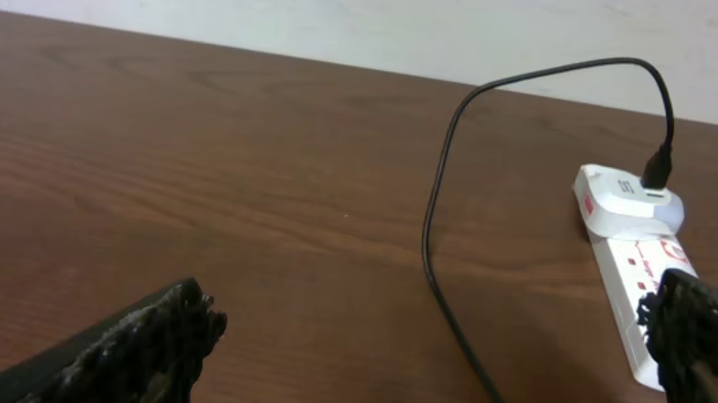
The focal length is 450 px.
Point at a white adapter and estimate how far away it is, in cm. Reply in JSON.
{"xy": [633, 215], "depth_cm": 32.9}
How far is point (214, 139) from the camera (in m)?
0.428
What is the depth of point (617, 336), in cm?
29.0
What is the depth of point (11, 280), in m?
0.273
